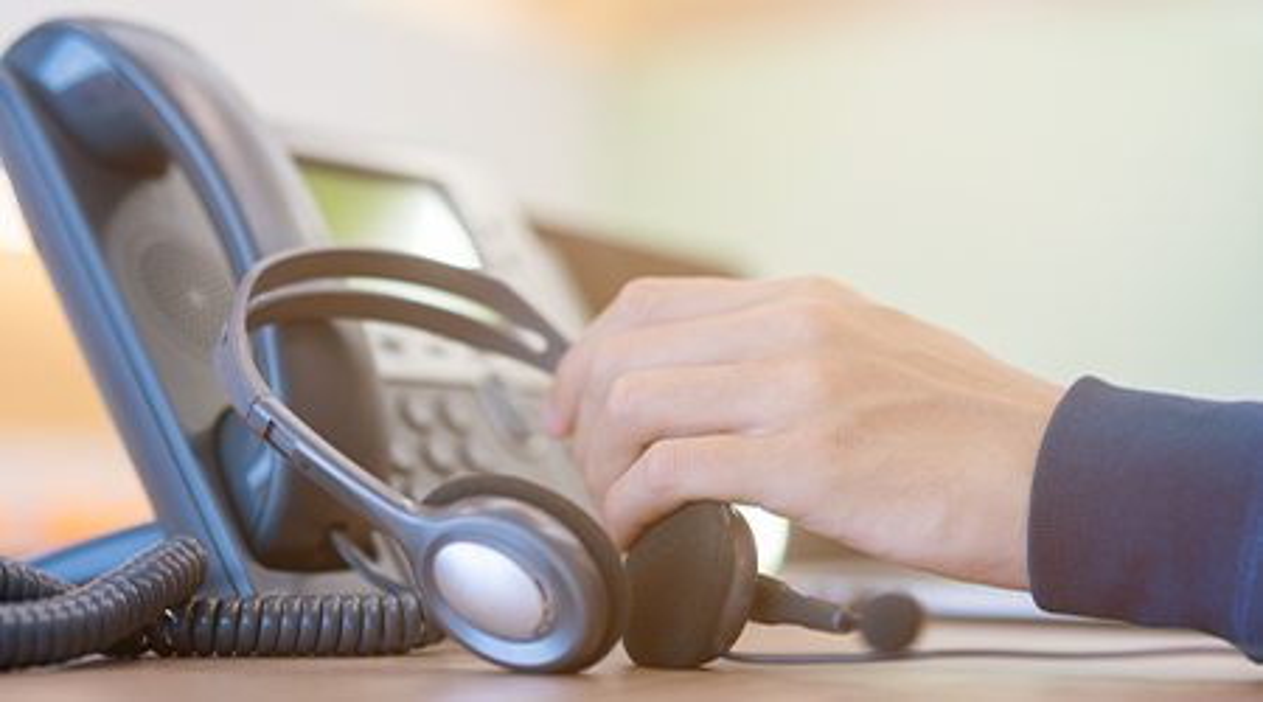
(1) Depth reading at the headset? Give it in mm.
Solution: Looks like 363 millimetres.
(2) Is distance camera to the spot at pixel (63, 35) smaller than 1100 millimetres?
Solution: yep
(3) Camera distance of the headset ear cushion at (565, 518)? Give it in mm.
Solution: The depth is 365 millimetres.
(4) Find the distance between the headset at (512, 523) and the headset ear cushion at (565, 518). Give it in mm.
Solution: About 13 millimetres.
(5) I'd like the distance from the camera to the spot at pixel (1258, 574). Give it in mm.
Solution: I'd say 397 millimetres.
(6) In this picture, how far from the camera is the spot at pixel (54, 99)? Give it in mm.
Solution: Approximately 515 millimetres.
(7) Could you estimate how far the spot at pixel (846, 436) is from the camera? Give it in mm.
Solution: Estimated at 433 millimetres.
